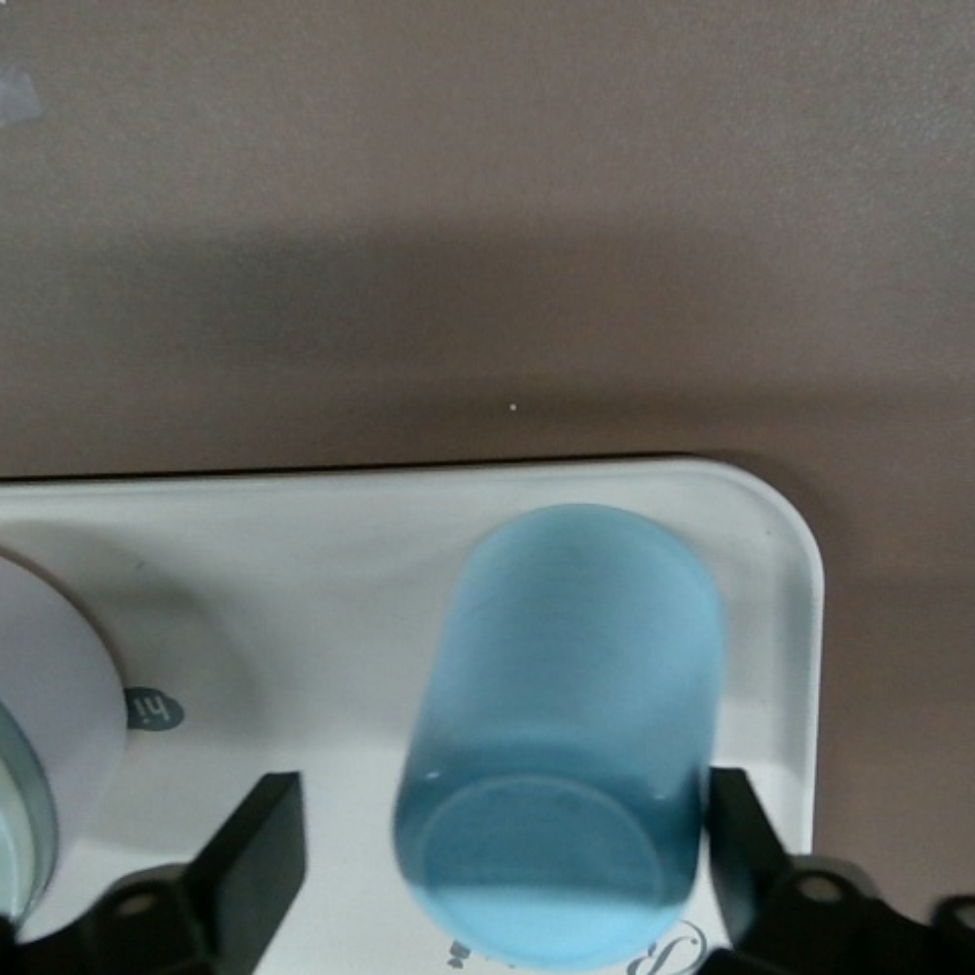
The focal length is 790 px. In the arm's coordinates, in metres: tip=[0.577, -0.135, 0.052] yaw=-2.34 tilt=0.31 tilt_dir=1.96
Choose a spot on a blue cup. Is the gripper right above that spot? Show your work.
Blue cup: pixel (547, 817)
Spot straight below the gripper: (507, 794)
Error right in the picture: about 0.013 m
Error up in the picture: about 0.022 m (as if seen from straight overhead; perspective puts the point's pixel below the landing spot)
Picture right, in the arm's axes = (cos(yaw), sin(yaw)) = (cos(-2.34), sin(-2.34)) = (-0.696, -0.718)
Picture up, in the arm's axes = (-sin(yaw), cos(yaw)) = (0.718, -0.696)
Move = error right * picture right + error up * picture up = 0.013 * (-0.696, -0.718) + 0.022 * (0.718, -0.696) = (0.007, -0.025) m
Target = tip + move = (0.577, -0.135) + (0.007, -0.025) = (0.584, -0.160) m
Distance to move = sqrt(0.007^2 + (-0.025)^2) = 0.026 m
Lined up (within 0.02 m)? 0.026 >= 0.02, so no
